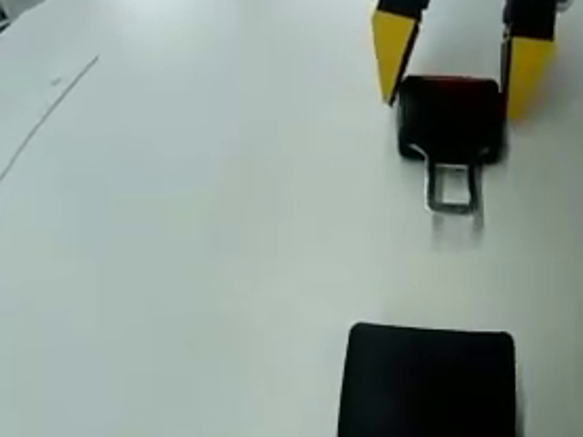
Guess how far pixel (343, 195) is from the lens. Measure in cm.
20.5 centimetres.
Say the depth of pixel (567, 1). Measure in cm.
17.3 centimetres.
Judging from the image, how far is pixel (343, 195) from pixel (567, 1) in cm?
14.8 centimetres.
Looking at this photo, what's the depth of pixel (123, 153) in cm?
27.3 centimetres.
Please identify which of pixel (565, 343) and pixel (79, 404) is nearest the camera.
Pixel (565, 343).
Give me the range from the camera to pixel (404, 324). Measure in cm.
15.8 centimetres.
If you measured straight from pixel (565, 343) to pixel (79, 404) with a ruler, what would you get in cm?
20.3 centimetres.
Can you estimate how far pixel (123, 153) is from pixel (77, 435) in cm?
17.0 centimetres.
